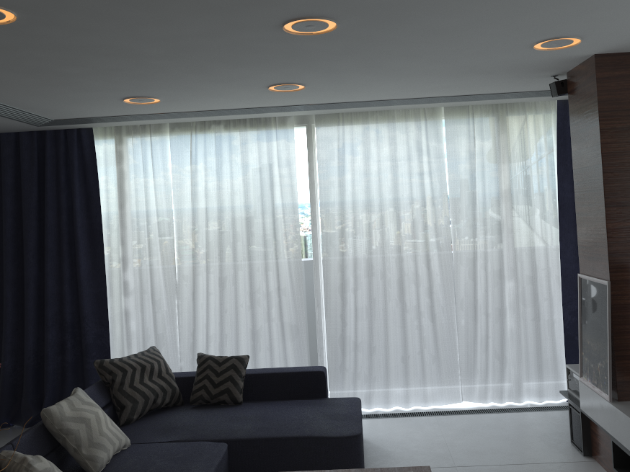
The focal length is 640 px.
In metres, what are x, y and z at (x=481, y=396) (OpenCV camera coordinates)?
(1.41, 1.36, 5.47)

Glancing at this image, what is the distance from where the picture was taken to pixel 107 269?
5677 millimetres

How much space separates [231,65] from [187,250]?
2.47 m

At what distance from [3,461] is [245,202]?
2886 mm

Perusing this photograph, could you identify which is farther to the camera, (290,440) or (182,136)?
(182,136)

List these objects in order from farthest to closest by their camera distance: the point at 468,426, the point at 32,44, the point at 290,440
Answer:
the point at 468,426 > the point at 290,440 > the point at 32,44

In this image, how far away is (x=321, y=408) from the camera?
461 cm

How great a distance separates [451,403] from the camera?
216 inches

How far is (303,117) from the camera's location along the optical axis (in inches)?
220

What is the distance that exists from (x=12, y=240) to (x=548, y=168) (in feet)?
15.3

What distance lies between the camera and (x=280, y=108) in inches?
197

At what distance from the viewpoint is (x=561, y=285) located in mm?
5380

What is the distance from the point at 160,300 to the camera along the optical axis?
567cm

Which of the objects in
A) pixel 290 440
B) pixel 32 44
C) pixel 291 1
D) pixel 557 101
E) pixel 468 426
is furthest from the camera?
pixel 557 101

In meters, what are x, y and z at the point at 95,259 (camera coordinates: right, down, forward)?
(-1.91, 0.20, 5.62)

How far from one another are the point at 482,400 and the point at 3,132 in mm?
4738

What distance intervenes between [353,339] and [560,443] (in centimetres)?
180

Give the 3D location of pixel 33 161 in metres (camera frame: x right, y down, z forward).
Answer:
(-2.45, -0.66, 5.58)

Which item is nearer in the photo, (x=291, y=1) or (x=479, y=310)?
(x=291, y=1)

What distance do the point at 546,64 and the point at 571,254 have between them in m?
2.05

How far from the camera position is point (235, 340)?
18.4 feet

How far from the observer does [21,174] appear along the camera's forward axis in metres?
5.59

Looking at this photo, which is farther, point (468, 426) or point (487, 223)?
point (487, 223)
